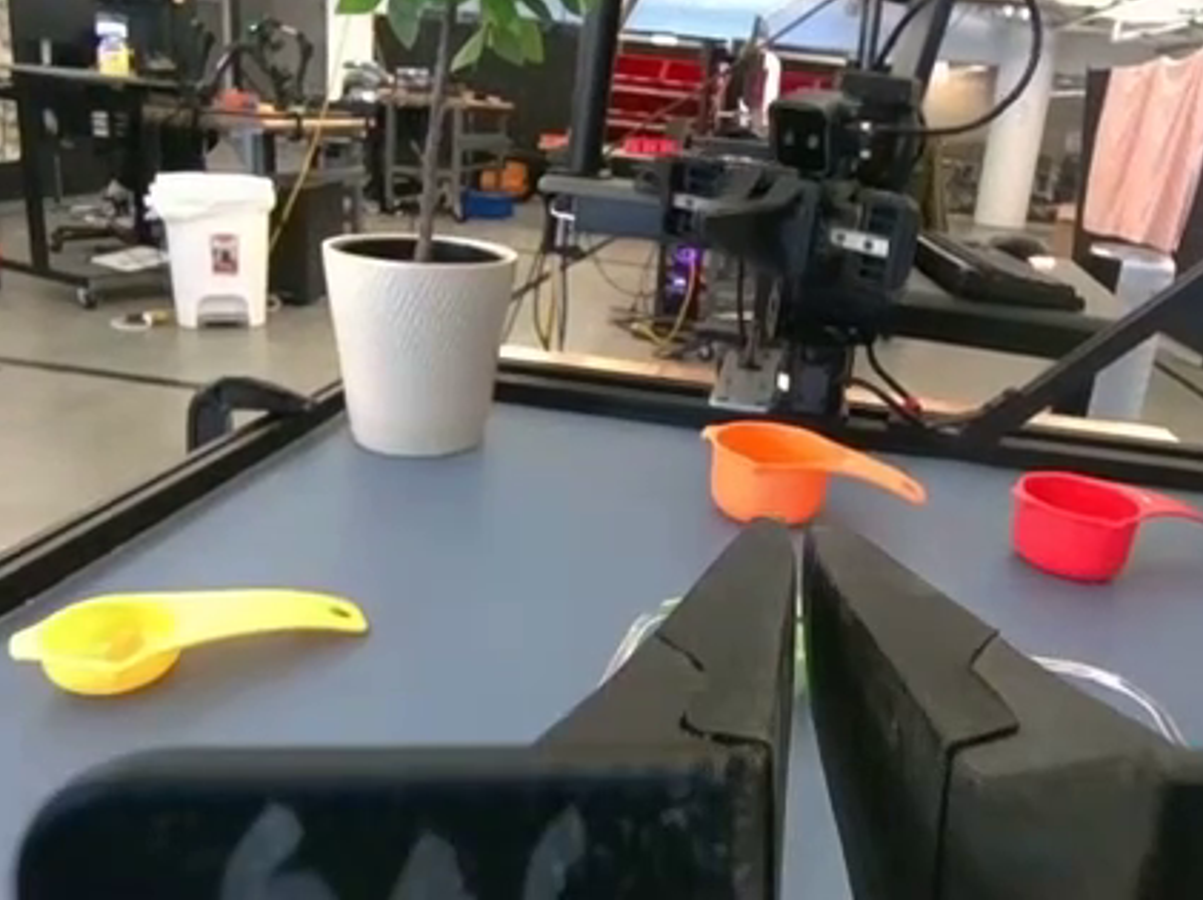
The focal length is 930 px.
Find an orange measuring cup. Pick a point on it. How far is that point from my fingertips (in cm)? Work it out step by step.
Where the fingertips would meet: at (800, 555), depth ≈ 11.0 cm
Orange measuring cup: at (772, 458), depth ≈ 62.9 cm
Ahead = object depth − fingertip depth = 62.9 − 11.0 = 51.9 cm
Right of the fingertips ≈ 3.0 cm
Down from the fingertips ≈ 2.5 cm
Straight-line distance = √(ahead² + right² + down²) = √(51.9² + 3.0² + 2.5²) = 52.0 cm
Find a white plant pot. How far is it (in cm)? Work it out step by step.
Location: (415, 312)
Edges: (338, 345), (498, 345)
Apparent span = 498 − 338 = 160 px
Real span ≈ 10.5 cm
Depth = focal length × real span ÷ apparent span = 930 × 10.5 ÷ 160 = 61.0 cm
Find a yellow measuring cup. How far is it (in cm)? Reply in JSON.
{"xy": [107, 644], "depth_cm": 38.0}
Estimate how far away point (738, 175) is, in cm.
60.2
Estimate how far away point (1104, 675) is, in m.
0.463
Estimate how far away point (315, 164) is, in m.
4.411
